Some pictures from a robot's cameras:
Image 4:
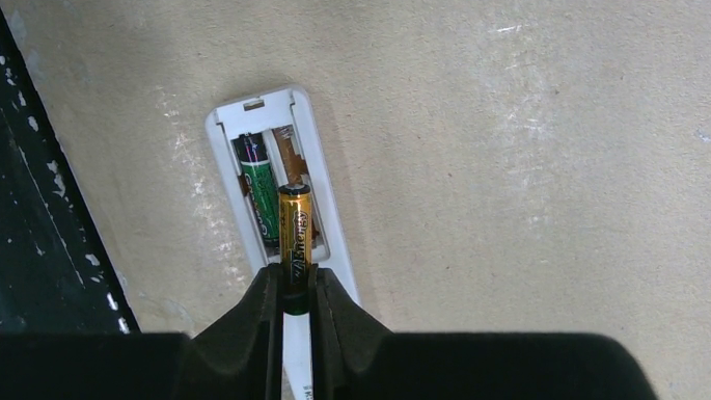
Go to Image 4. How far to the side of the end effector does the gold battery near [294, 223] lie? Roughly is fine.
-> left by 1mm
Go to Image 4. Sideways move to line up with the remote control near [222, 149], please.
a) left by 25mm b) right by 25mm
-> a
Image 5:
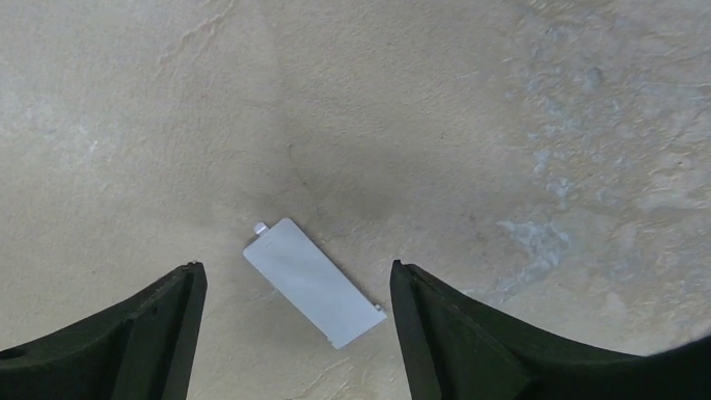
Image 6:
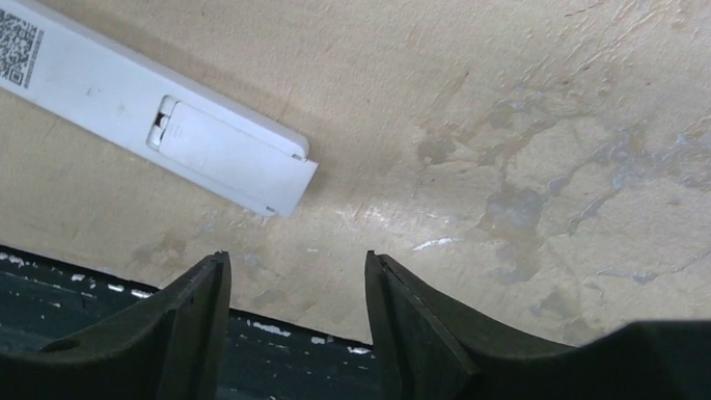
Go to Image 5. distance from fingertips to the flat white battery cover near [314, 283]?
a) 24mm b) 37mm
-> b
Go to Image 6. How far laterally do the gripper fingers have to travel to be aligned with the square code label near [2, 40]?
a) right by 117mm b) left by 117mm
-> b
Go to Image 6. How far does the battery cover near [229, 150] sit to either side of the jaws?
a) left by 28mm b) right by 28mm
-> a
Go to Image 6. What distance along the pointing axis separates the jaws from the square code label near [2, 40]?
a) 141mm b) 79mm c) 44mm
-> b
